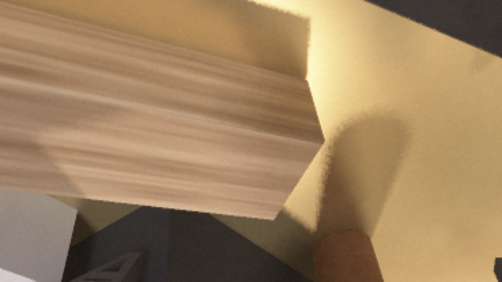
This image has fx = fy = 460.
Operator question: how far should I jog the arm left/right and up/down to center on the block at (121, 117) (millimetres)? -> Move 42mm to the left and 53mm up.
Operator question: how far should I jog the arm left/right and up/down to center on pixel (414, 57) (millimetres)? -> Move 29mm to the right and 56mm up.
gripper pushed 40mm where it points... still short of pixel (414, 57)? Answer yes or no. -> No.
